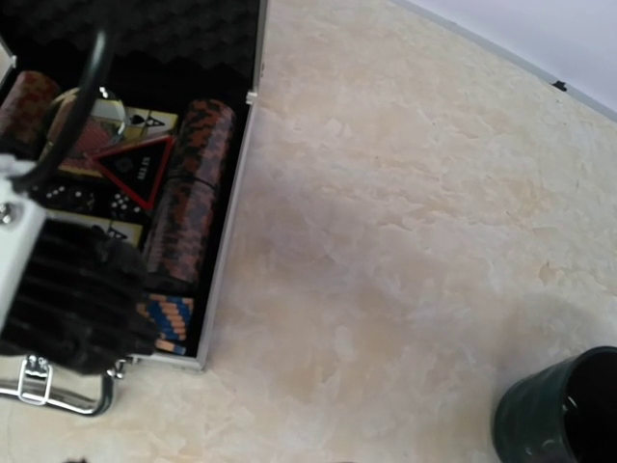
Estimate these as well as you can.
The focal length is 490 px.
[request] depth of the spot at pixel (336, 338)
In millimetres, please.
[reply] 334 mm or so.
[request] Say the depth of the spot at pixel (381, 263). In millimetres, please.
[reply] The spot at pixel (381, 263) sits about 365 mm away.
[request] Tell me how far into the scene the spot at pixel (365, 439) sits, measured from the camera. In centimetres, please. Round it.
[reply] 31 cm, roughly.
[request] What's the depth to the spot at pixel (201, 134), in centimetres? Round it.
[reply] I'd say 33 cm.
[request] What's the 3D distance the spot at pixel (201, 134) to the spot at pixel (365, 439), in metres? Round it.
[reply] About 0.23 m, straight-line.
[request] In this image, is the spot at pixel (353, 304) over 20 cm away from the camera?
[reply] yes
